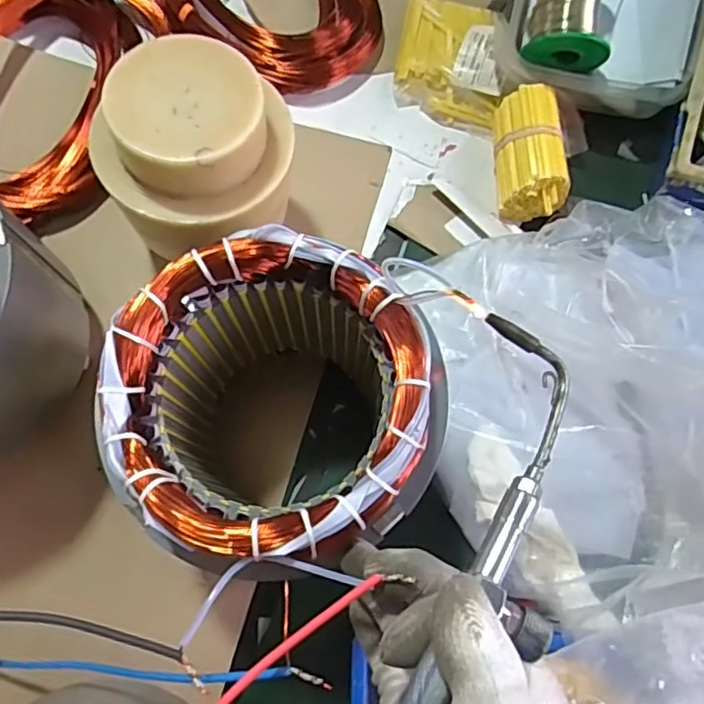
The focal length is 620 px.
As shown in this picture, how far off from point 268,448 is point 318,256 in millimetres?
175

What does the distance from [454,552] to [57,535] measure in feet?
0.825

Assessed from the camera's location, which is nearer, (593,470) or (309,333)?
(593,470)

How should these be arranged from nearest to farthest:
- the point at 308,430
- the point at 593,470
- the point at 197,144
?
1. the point at 197,144
2. the point at 593,470
3. the point at 308,430

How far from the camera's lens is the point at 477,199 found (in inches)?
17.71

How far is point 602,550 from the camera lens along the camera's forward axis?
36.8 cm

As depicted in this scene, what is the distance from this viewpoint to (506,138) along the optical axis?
0.433 meters

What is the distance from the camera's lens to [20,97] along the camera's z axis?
48.3cm

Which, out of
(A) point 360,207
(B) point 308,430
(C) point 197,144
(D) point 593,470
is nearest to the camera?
(C) point 197,144

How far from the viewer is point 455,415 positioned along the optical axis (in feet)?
1.264

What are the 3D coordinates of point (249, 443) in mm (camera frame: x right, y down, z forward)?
(-66, 59, 399)

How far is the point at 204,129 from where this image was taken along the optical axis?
0.322 metres

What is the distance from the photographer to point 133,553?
38.6 centimetres

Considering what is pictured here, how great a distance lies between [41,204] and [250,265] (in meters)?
0.254

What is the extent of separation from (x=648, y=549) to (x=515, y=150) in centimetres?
27.0

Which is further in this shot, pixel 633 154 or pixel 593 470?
pixel 633 154

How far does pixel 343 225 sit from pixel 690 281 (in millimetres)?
235

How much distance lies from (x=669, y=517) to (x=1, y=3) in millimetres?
573

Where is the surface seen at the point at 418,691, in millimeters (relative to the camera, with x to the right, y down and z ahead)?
(20, 102, 186)

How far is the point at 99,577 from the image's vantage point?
15.10 inches

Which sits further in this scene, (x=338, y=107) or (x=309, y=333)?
(x=338, y=107)

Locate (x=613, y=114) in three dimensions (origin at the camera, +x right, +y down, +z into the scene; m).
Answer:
(0.194, -0.176, 0.459)

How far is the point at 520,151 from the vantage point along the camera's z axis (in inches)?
16.75
